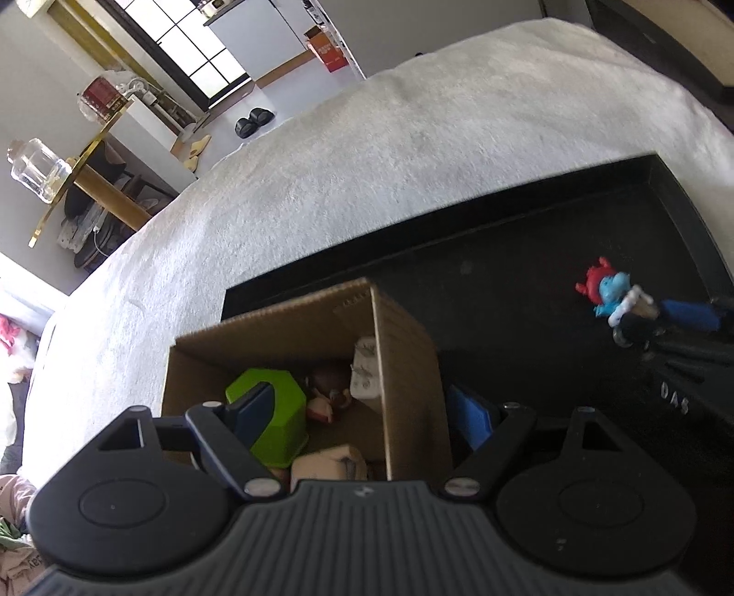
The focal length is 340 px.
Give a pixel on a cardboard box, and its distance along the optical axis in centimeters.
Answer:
[404,367], 15.0 centimeters

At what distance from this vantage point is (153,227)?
0.609 m

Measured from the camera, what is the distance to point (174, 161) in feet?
4.945

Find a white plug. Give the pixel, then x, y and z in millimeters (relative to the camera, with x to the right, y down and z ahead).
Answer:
(365, 376), at (2, 37, 182)

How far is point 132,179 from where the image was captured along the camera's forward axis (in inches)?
47.22

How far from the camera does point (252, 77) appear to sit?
6.453 ft

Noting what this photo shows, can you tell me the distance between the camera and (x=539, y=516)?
1.89 inches

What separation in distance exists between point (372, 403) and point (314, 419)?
63mm

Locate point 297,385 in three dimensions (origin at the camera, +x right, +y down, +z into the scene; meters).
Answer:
(-0.040, 0.048, 0.205)

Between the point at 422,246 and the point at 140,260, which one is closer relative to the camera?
the point at 422,246

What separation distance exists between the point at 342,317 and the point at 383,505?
4.85 inches

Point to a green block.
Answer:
(280,413)

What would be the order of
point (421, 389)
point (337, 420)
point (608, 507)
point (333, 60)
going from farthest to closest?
point (333, 60)
point (337, 420)
point (421, 389)
point (608, 507)

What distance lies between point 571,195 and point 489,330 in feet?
0.411

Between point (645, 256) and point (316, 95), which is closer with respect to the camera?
point (645, 256)

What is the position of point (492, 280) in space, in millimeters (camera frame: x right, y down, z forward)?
(91, -19, 226)

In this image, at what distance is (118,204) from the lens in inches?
32.29

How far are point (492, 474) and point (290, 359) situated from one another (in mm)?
168

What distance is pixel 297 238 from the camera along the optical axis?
355 mm

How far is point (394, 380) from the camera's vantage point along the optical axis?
0.137 metres
